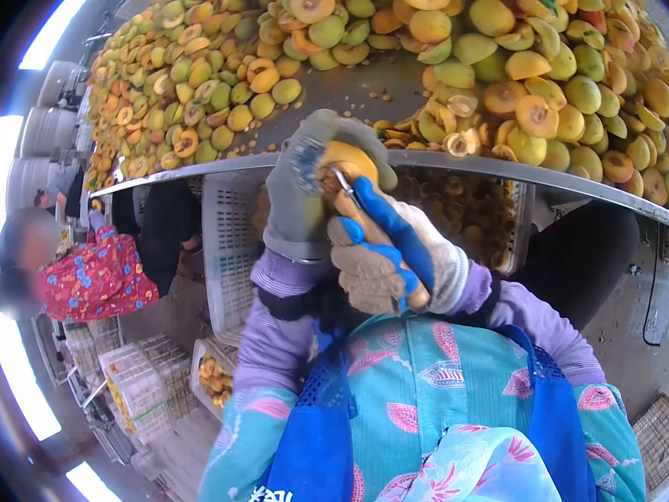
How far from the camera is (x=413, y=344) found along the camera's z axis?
218mm

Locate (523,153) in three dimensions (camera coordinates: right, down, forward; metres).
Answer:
(0.228, -0.123, 0.235)

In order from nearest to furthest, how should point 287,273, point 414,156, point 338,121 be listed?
point 338,121
point 287,273
point 414,156

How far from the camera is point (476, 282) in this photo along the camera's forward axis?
8.34 inches

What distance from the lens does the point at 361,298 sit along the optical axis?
204 mm

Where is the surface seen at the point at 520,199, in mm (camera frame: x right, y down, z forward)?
(370, -108, 409)

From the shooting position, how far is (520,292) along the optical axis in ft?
0.715

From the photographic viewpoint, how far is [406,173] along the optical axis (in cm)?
50.6

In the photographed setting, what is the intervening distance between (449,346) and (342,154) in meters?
0.191

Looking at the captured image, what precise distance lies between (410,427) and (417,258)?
138 mm

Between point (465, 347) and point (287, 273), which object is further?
point (287, 273)

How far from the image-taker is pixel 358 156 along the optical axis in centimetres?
20.0

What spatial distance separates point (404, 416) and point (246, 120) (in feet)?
1.765

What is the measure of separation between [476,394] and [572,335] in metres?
0.151

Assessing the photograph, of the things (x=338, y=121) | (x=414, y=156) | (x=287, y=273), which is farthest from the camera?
(x=414, y=156)

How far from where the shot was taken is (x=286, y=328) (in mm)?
271

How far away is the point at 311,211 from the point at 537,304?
252 millimetres

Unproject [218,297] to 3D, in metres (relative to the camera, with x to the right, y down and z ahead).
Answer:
(-0.361, 0.140, 0.726)

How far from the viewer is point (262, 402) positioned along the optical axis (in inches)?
8.97

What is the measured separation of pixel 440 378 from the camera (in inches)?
7.36

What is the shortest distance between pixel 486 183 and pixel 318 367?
1.562ft

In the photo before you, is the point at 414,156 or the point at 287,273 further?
the point at 414,156
